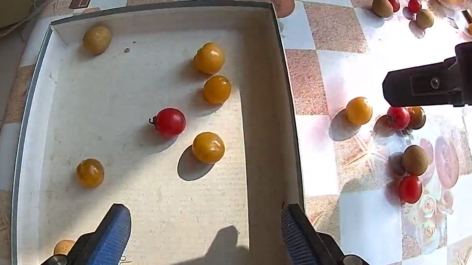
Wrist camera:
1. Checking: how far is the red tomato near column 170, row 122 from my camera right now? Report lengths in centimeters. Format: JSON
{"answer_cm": 20.0}
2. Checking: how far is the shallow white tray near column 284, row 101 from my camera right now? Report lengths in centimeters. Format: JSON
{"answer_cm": 19.4}
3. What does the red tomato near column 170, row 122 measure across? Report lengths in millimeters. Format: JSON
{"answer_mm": 24}
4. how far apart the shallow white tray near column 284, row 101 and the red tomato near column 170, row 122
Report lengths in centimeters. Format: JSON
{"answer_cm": 8.6}
